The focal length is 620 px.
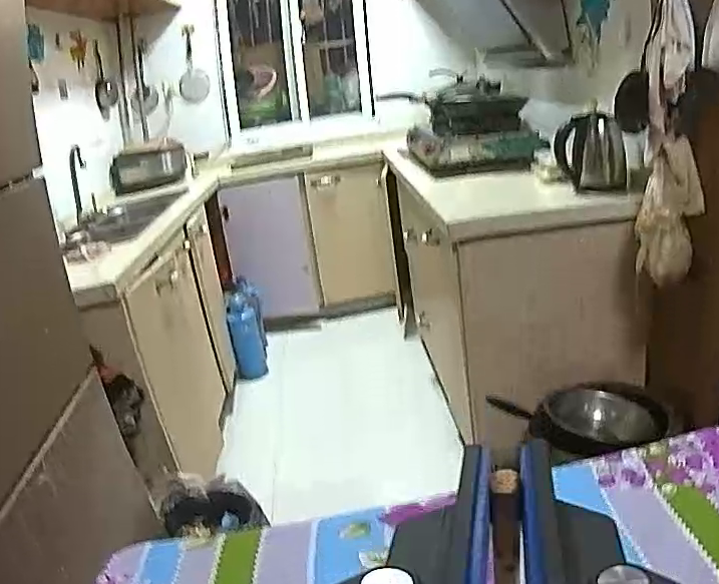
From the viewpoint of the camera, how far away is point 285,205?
2.817 m

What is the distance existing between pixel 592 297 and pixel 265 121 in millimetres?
2282

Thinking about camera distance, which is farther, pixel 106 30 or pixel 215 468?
pixel 106 30

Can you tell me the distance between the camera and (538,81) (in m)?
2.141

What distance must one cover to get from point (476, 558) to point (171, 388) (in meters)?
1.702

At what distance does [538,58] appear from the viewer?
197.5 cm

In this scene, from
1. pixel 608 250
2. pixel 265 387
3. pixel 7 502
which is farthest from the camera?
pixel 265 387

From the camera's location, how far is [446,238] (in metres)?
1.478

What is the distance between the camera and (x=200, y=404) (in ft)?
6.327

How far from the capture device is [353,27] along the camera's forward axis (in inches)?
123.17

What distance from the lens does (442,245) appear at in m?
1.573

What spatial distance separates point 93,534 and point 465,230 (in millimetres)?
1011

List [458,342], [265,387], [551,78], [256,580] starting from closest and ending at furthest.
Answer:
[256,580], [458,342], [551,78], [265,387]

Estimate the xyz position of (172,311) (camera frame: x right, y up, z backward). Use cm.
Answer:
(-55.6, -5.1, -176.6)

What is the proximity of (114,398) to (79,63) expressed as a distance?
1.730 meters

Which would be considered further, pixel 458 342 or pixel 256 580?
pixel 458 342

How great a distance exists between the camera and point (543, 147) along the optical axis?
1878mm

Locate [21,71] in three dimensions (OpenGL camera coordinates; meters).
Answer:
(-0.561, 0.345, -0.835)

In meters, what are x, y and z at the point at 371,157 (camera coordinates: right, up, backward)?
(0.042, 0.609, -2.772)

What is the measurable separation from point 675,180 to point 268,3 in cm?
254.1

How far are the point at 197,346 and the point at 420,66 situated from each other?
1.936 meters

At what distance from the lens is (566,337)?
1.523 m

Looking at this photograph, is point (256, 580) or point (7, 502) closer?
point (256, 580)
